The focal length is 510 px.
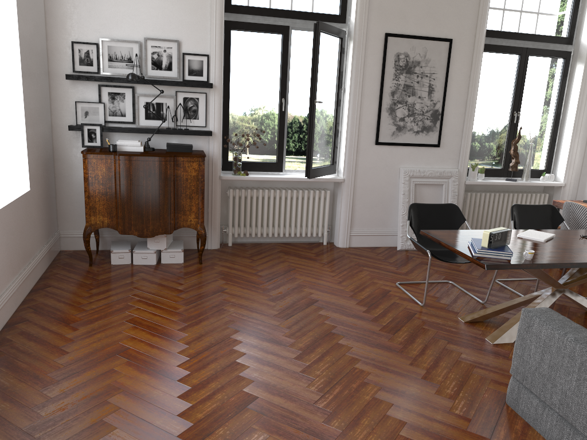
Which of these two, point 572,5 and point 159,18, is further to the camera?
point 572,5

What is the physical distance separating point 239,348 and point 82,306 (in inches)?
60.7

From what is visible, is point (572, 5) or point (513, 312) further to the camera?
point (572, 5)

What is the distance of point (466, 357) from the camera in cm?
381

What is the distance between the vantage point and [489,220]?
7.17 metres

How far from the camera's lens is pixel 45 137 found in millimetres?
5258

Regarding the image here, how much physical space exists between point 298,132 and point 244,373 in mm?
6728

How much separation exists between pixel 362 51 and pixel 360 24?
0.30m

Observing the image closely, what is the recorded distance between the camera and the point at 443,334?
4.18m

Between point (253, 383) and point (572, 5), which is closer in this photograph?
point (253, 383)

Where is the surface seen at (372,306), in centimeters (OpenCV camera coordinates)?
(73, 70, 469)

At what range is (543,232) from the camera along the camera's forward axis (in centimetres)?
456

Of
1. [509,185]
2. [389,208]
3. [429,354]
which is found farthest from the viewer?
[509,185]

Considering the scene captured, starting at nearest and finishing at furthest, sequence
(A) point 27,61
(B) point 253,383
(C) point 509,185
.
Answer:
1. (B) point 253,383
2. (A) point 27,61
3. (C) point 509,185

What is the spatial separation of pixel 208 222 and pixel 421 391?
356 cm

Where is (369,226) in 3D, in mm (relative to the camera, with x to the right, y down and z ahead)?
(994, -59, 6649)

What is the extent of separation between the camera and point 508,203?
718 cm

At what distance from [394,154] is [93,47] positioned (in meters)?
3.71

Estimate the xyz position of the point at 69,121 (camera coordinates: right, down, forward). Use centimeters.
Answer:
(-244, -119, 554)

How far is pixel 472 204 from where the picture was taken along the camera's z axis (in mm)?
7042

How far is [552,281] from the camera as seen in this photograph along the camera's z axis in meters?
4.25

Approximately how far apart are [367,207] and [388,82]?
5.14 feet

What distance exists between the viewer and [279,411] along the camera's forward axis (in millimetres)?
3011
